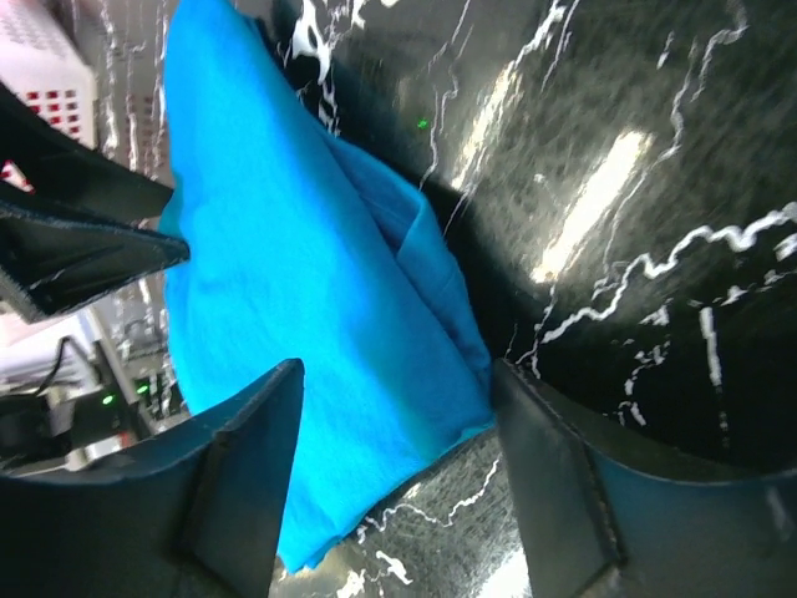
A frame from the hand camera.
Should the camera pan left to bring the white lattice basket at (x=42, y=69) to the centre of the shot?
yes

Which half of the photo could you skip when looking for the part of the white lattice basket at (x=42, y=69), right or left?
right

